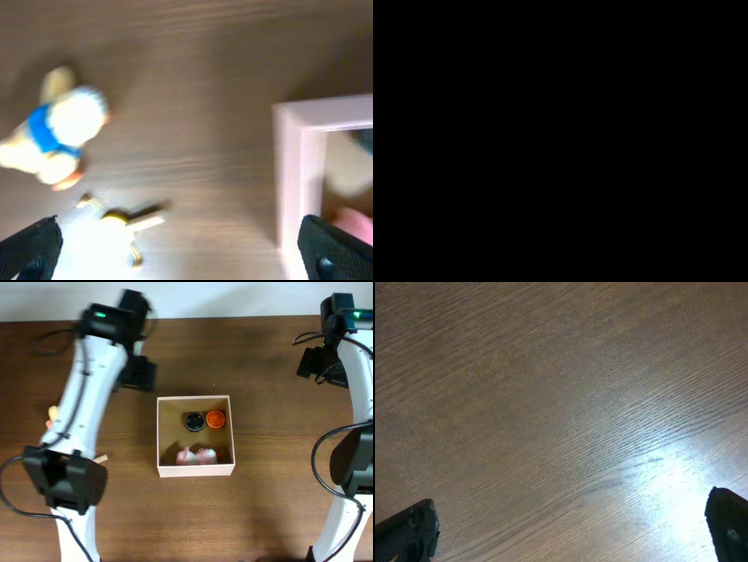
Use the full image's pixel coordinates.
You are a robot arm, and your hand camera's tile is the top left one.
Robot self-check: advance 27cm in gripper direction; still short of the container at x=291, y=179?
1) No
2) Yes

1)

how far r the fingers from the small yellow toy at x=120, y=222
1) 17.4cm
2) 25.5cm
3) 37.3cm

2)

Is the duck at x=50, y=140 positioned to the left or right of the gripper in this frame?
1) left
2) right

1)

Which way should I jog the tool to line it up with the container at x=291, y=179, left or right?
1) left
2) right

2)

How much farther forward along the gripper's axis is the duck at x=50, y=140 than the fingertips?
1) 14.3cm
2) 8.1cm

1)

